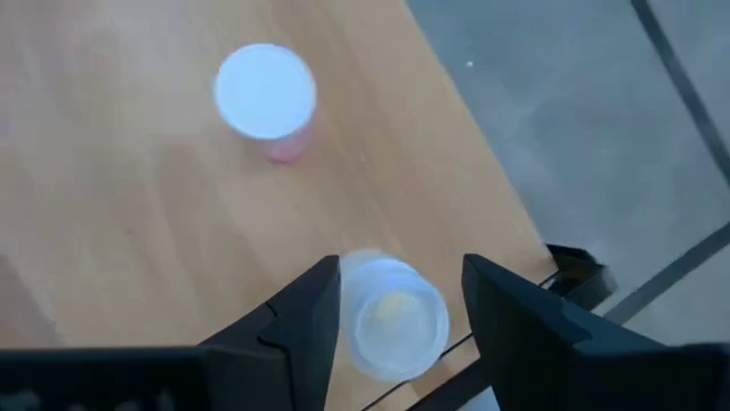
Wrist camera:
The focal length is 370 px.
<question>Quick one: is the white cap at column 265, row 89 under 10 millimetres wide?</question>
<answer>no</answer>
